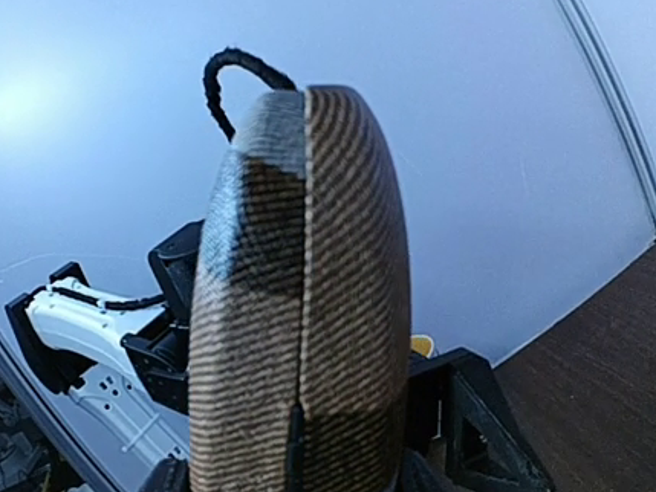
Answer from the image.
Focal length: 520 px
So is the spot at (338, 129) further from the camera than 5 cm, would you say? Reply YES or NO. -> YES
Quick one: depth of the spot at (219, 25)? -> about 63 cm
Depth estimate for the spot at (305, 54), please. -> about 65 cm
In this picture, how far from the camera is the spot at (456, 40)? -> about 68 cm
